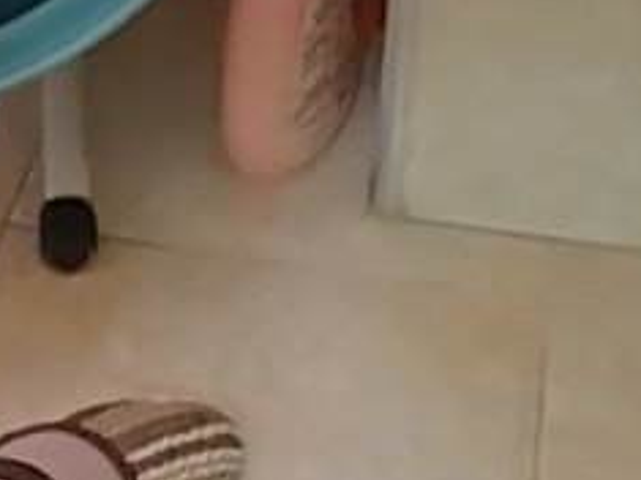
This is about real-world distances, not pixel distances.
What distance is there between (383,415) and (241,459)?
0.273ft

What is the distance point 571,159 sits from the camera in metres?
0.83

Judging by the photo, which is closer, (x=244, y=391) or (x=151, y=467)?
(x=151, y=467)

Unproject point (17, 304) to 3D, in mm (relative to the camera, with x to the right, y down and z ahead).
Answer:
(-161, 34, 808)

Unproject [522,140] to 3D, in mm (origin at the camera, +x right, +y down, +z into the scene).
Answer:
(107, -54, 831)

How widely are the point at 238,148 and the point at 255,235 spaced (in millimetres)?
50

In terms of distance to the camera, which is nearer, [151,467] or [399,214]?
[151,467]

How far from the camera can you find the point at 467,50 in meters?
0.82

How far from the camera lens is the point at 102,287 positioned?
813 millimetres

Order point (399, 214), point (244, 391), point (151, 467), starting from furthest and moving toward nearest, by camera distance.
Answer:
1. point (399, 214)
2. point (244, 391)
3. point (151, 467)

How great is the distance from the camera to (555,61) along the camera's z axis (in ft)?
2.61

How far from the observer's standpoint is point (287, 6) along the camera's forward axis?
78.7cm

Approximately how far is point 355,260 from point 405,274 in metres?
0.03

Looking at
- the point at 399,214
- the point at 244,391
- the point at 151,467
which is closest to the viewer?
the point at 151,467

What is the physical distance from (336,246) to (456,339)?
92 mm

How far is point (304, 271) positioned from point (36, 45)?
0.22 metres

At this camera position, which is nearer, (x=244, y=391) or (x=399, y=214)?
(x=244, y=391)

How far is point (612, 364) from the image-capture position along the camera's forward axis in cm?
79.0

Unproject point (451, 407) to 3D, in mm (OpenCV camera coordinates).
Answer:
(64, 82, 773)

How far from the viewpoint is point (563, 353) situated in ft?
2.61

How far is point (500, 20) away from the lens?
0.80 metres

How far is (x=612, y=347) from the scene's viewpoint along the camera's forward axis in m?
0.80

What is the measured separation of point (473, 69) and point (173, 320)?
0.21 metres
